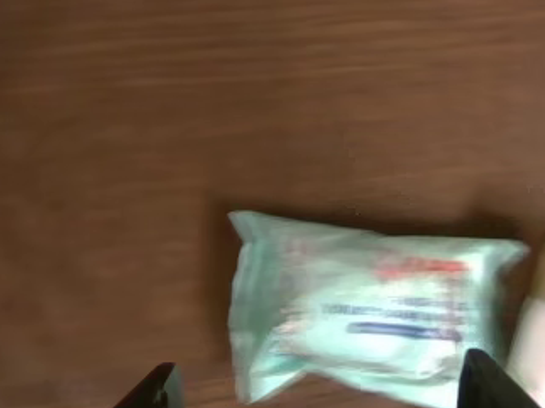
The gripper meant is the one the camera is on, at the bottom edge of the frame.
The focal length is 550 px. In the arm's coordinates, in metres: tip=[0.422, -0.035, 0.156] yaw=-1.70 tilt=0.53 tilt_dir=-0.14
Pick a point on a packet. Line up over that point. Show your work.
Packet: at (364, 307)
Going straight down, the gripper lands at: (303, 303)
Error right in the image ≈ 0.025 m
Error up in the image ≈ -0.001 m
Image right, in the arm's axes = (cos(yaw), sin(yaw)) = (cos(-1.70), sin(-1.70)) = (-0.129, -0.992)
Image up, in the arm's axes = (-sin(yaw), cos(yaw)) = (0.992, -0.129)
Move = error right * image right + error up * image up = 0.025 * (-0.129, -0.992) + (-0.001) * (0.992, -0.129) = (-0.004, -0.025) m
Goal = tip + move = (0.422, -0.035) + (-0.004, -0.025) = (0.418, -0.060) m
Distance to move = sqrt((-0.004)^2 + (-0.025)^2) = 0.025 m
Lined up before moving (within 0.02 m)? 0.025 >= 0.02, so no
